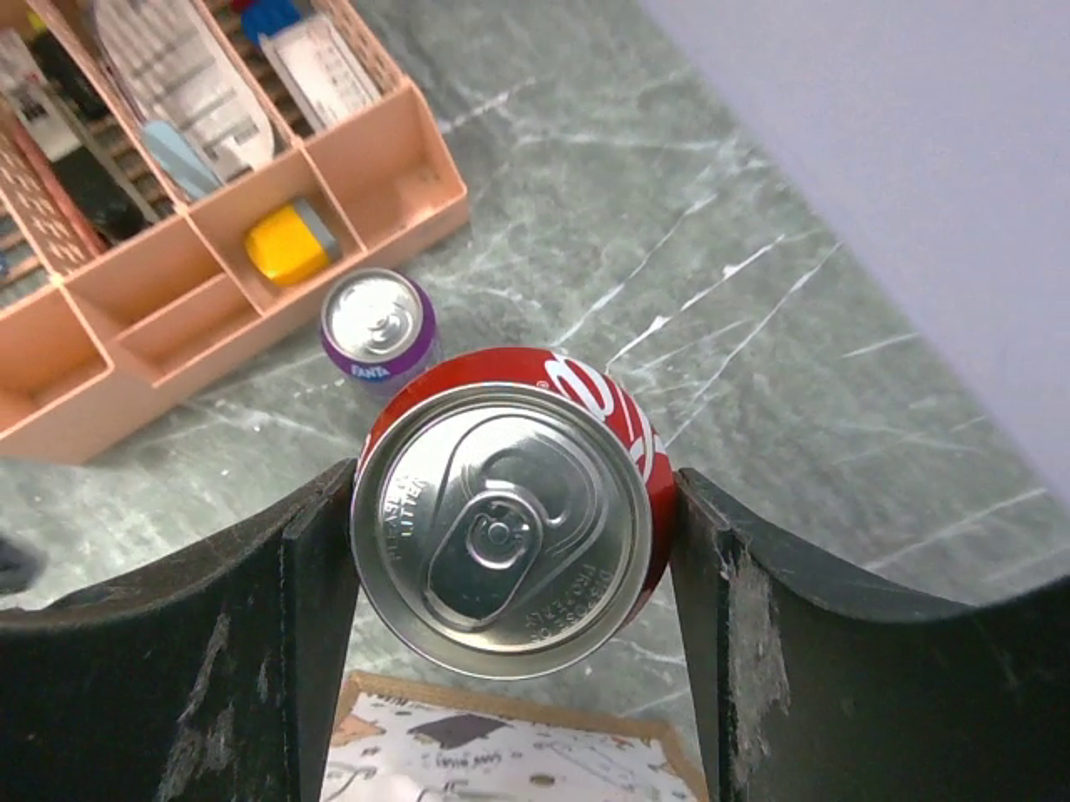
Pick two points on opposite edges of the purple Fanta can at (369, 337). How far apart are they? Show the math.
True size ≈ 6.3 cm
Edge pixels: (339, 368), (420, 287)
Size in the image = √((420 − 339)² + (368 − 287)²) = 115 px
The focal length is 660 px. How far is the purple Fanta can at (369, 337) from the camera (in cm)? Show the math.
Depth = focal length × true size / size in the image = 660 × 6.3 / 115 = 36.2 cm
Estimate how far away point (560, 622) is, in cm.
12.0
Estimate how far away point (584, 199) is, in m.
0.511
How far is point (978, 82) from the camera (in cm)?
35.7
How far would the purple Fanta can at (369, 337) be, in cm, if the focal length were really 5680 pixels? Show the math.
Depth = focal length × true size / size in the image = 5680 × 6.3 / 115 = 311.2 cm
